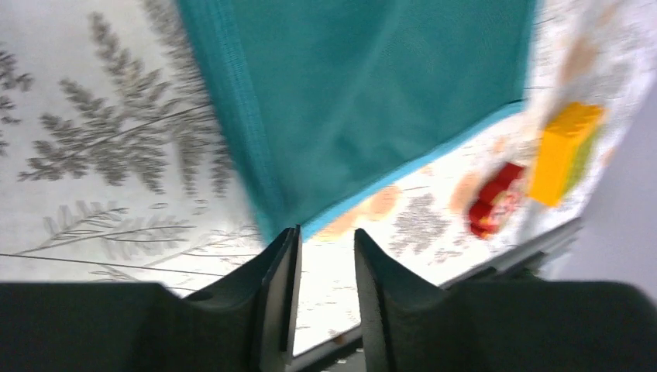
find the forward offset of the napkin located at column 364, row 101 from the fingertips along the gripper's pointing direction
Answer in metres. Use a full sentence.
The fingertips would come level with the napkin located at column 364, row 101 after a forward move of 0.062 m.
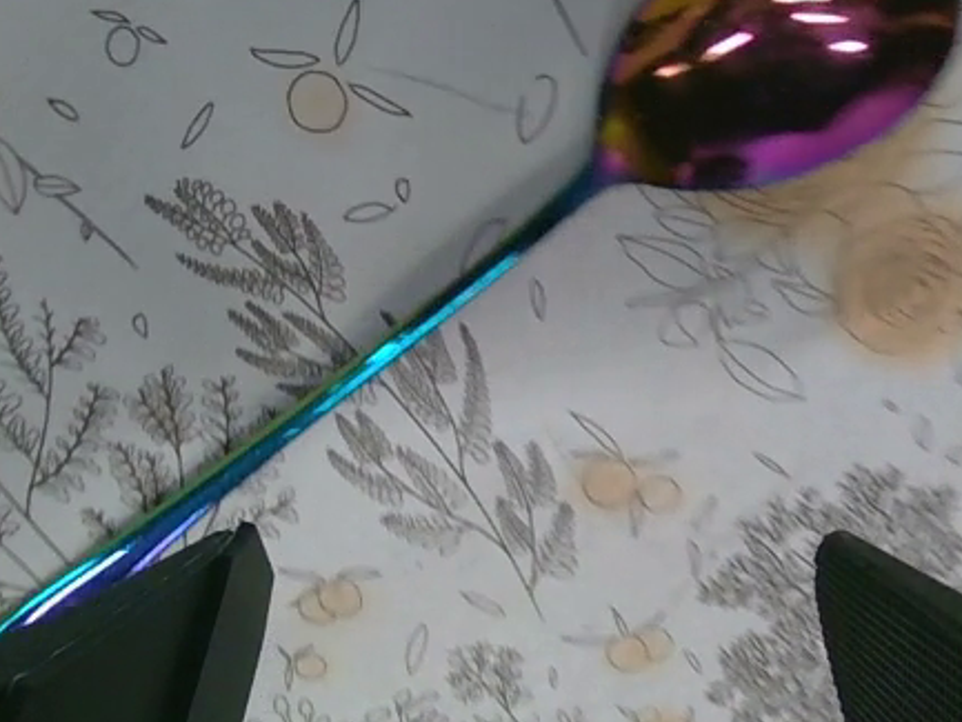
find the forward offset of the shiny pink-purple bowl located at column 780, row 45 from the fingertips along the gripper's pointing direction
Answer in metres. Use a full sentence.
The fingertips would come level with the shiny pink-purple bowl located at column 780, row 45 after a forward move of 0.050 m.
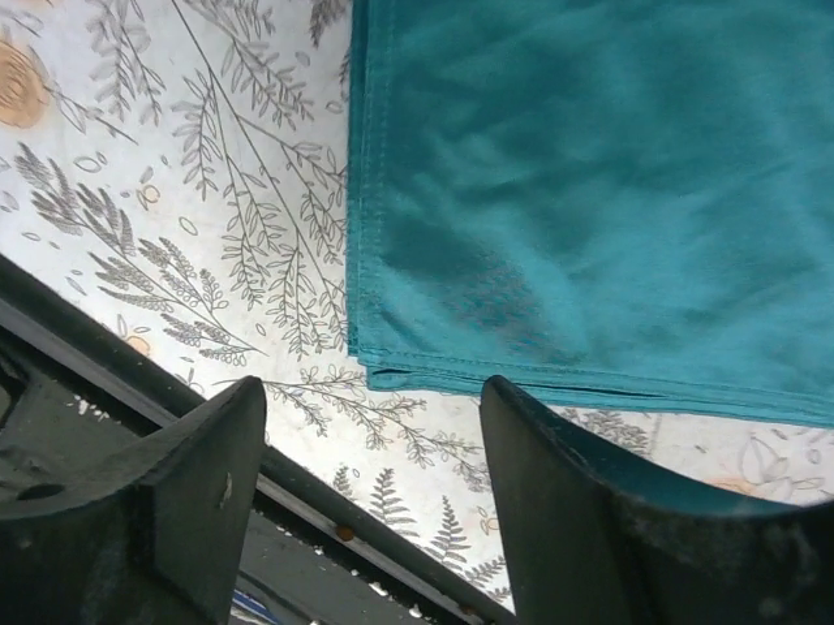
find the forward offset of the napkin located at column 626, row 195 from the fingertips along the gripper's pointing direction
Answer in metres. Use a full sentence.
The fingertips would come level with the napkin located at column 626, row 195 after a forward move of 0.063 m.
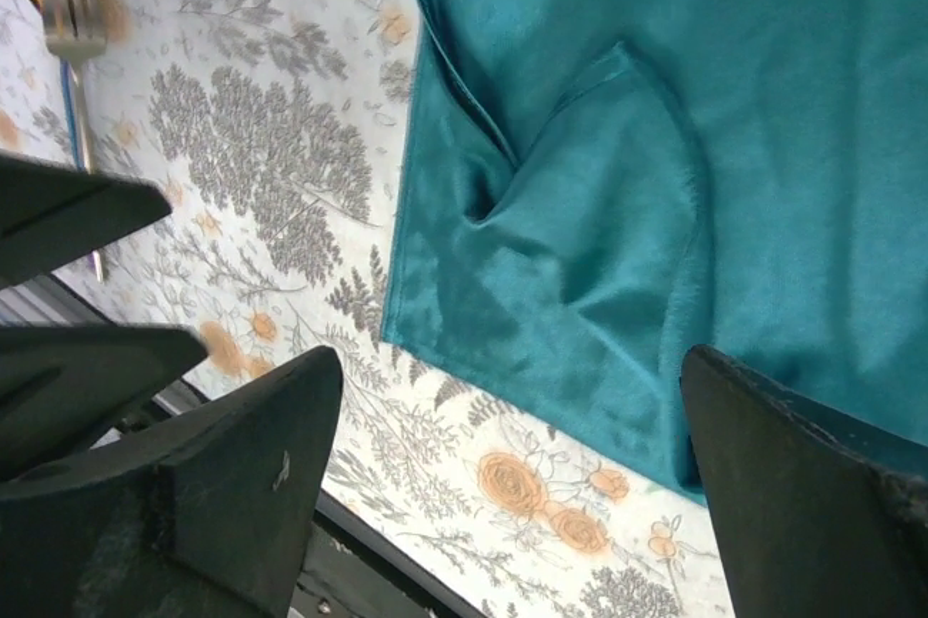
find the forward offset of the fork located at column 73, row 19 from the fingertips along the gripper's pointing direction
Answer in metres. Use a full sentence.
The fingertips would come level with the fork located at column 73, row 19 after a forward move of 0.237 m.
